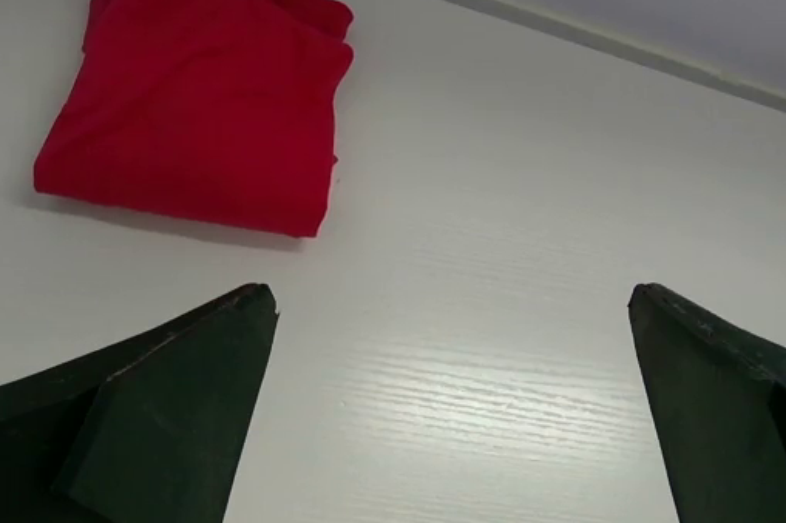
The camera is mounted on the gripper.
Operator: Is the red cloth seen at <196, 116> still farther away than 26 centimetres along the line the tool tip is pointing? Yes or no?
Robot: No.
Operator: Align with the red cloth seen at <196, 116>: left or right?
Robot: My answer: left.
